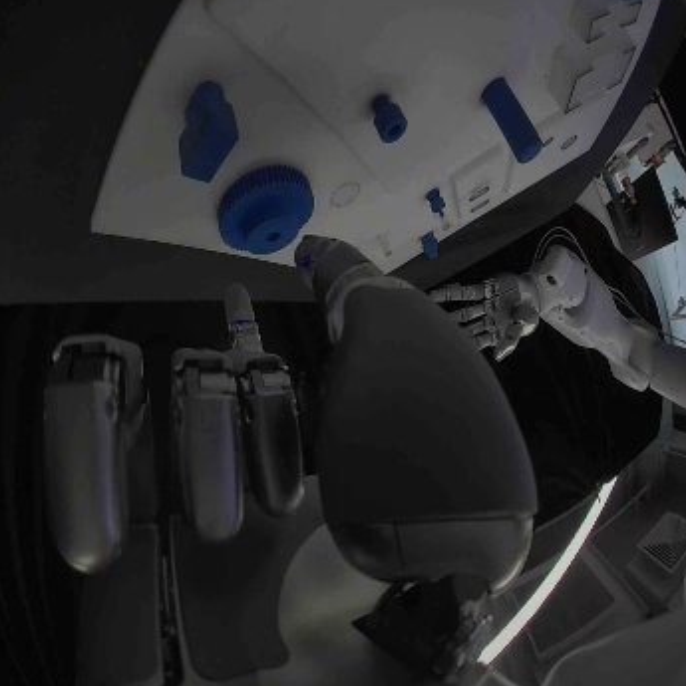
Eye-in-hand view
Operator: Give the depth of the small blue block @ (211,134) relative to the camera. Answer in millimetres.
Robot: 77 millimetres.
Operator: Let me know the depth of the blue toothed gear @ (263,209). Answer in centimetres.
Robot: 14.4 centimetres.
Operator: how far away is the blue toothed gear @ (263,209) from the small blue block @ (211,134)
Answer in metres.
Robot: 0.067 metres.
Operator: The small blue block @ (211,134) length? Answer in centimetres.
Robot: 3.1 centimetres.
